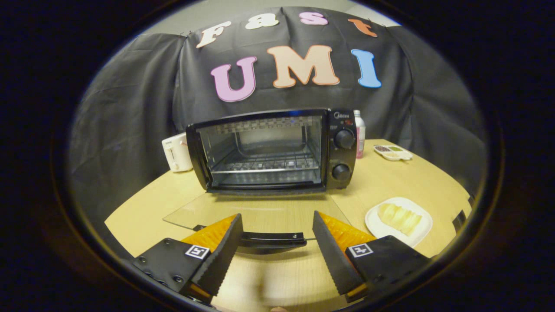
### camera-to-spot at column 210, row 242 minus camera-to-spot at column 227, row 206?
-21.7cm

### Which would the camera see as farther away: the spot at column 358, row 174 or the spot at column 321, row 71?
the spot at column 321, row 71

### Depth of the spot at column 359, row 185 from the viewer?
32.1cm

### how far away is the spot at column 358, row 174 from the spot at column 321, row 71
60.8cm

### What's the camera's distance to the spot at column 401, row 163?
37.9cm

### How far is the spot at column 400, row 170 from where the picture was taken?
33.9cm

